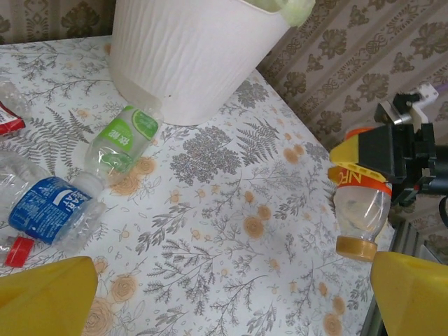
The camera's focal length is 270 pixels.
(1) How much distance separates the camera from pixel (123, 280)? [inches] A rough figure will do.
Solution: Around 13 in.
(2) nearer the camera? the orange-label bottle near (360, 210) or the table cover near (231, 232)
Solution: The orange-label bottle is closer.
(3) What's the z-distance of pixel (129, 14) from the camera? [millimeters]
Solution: Close to 354 mm.
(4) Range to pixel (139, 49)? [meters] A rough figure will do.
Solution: 0.38 m.
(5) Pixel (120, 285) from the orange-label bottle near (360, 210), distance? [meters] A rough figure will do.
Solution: They're about 0.29 m apart.
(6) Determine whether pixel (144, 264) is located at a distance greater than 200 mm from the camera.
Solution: yes
